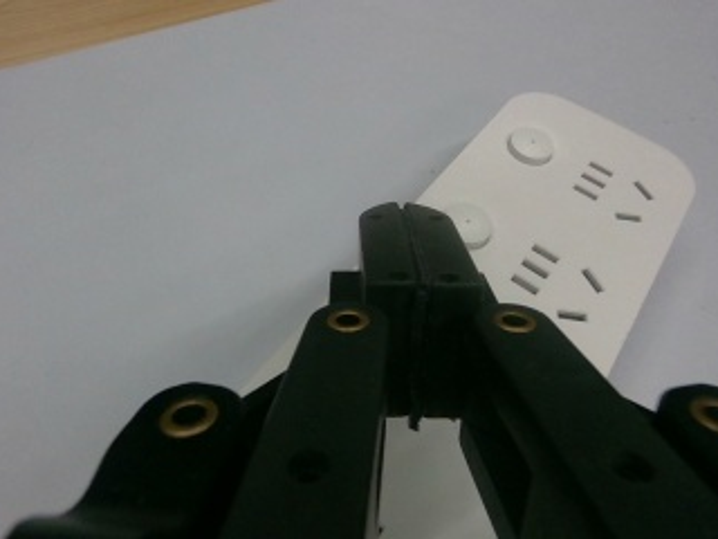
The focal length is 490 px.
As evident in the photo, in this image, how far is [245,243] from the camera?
17.0 cm

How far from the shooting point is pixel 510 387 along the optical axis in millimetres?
64

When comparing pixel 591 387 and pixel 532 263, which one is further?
pixel 532 263

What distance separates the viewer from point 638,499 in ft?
0.15

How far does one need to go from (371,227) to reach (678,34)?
10.38 inches

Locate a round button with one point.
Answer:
[467,225]

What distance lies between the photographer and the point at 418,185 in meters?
0.19

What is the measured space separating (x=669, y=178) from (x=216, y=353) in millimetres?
153

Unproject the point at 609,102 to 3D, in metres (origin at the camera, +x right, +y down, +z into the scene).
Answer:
(0.118, -0.079, 0.227)

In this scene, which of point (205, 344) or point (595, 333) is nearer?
point (595, 333)

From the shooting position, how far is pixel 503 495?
6.8 cm

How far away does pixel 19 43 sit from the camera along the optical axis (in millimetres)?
247

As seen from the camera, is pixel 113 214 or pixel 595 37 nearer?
pixel 113 214

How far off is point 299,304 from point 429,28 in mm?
171

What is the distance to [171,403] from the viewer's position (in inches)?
2.50

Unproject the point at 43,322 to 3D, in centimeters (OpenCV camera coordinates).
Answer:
(-9.7, 1.6, 15.1)

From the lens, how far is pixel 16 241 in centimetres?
16.5

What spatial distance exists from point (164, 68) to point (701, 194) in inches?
9.30
